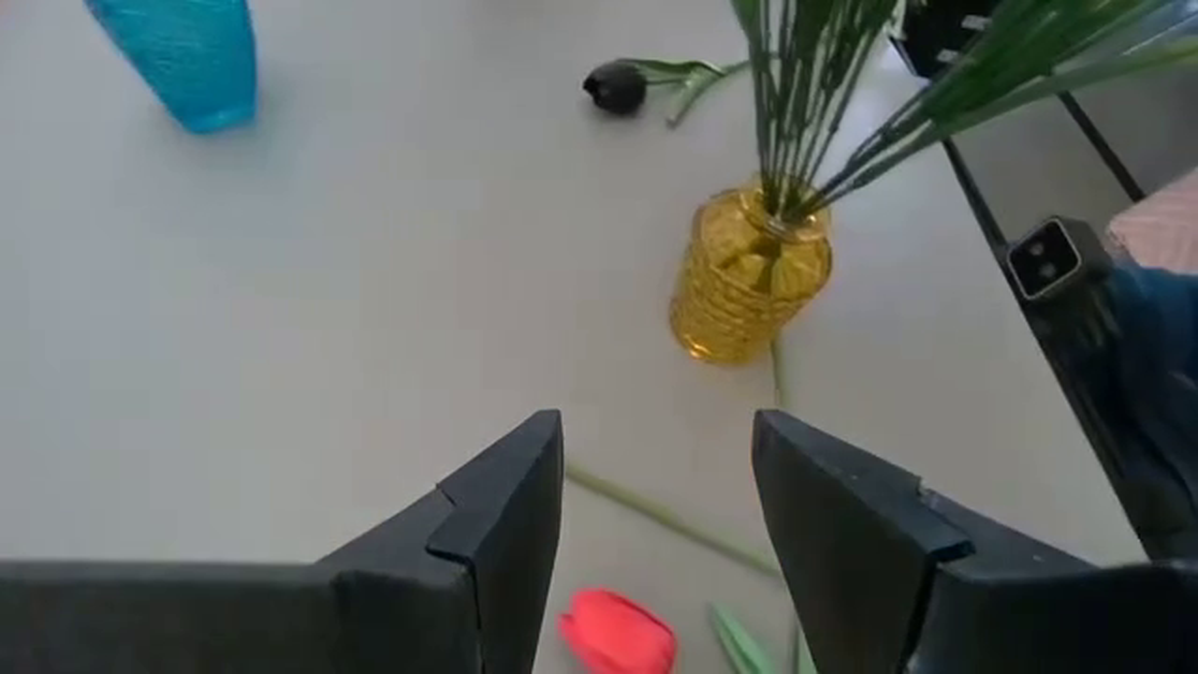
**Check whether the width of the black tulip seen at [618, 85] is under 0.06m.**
yes

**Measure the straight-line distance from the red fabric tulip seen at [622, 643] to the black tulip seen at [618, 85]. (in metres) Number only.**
0.369

